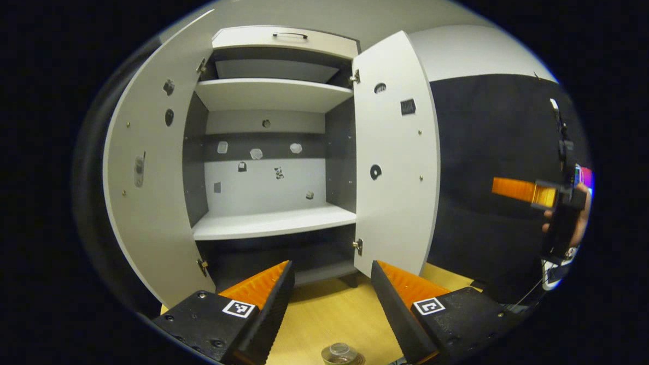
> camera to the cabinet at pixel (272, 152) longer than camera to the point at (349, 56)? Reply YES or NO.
YES
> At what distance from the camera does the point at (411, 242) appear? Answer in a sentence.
From the lens, the point at (411, 242) is about 11.8 inches away.
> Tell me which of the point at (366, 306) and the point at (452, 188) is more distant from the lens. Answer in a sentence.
Of the point at (366, 306) and the point at (452, 188), the one farther from the camera is the point at (452, 188).
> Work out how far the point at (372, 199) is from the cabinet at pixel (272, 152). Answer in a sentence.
The point at (372, 199) and the cabinet at pixel (272, 152) are 16.9 inches apart.
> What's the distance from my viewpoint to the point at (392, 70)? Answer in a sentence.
Judging by eye, the point at (392, 70) is 12.5 inches from the camera.
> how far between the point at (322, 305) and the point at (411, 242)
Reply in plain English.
Straight-line distance, the point at (322, 305) to the point at (411, 242): 15.5 inches.
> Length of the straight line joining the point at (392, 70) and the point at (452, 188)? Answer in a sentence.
The distance from the point at (392, 70) to the point at (452, 188) is 31.9 inches.
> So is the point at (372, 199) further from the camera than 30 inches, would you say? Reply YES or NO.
NO
